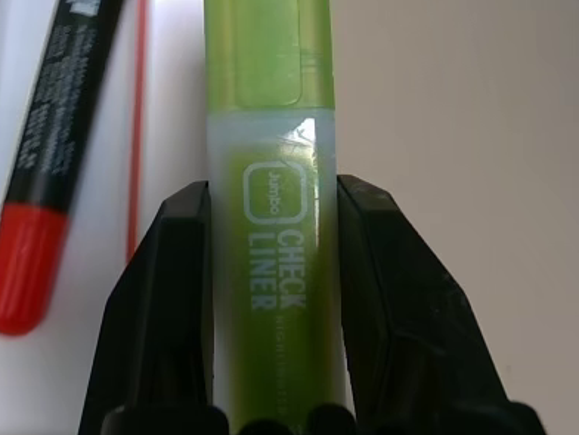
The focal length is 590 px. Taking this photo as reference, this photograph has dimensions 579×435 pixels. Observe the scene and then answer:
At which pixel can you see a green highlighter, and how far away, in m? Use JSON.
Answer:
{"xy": [268, 74], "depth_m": 0.109}

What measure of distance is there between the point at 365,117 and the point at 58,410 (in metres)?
0.112

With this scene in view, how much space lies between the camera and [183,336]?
7.9cm

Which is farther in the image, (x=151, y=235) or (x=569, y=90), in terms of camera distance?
(x=569, y=90)

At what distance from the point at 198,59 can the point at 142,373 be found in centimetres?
11.1

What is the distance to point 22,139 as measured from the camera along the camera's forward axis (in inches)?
5.73

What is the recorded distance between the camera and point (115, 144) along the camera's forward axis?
0.157m

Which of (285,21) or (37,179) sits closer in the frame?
(285,21)

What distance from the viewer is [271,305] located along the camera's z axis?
108mm

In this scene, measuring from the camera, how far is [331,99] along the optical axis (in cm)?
11.3

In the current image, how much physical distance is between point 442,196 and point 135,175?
0.273 ft

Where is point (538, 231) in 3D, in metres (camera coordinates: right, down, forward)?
(0.065, 0.003, 0.162)

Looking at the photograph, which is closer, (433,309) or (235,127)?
(433,309)

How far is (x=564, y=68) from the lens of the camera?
17.2cm

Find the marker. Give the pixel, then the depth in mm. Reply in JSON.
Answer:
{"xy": [59, 184], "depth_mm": 146}

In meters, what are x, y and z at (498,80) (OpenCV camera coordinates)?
(0.059, -0.039, 0.170)

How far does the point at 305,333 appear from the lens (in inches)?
4.24

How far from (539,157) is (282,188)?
0.297 ft

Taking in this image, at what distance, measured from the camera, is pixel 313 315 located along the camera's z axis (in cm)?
10.9
